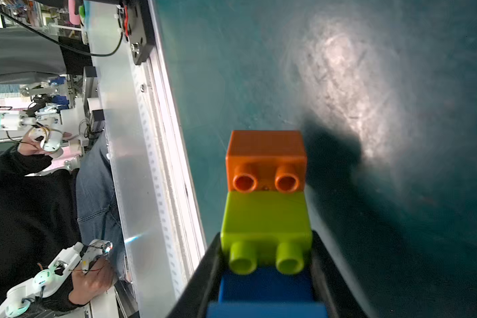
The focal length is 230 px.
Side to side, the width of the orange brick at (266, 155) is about 3.1 cm.
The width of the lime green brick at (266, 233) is 3.1 cm.
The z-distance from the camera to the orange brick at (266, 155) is 8.9 cm.
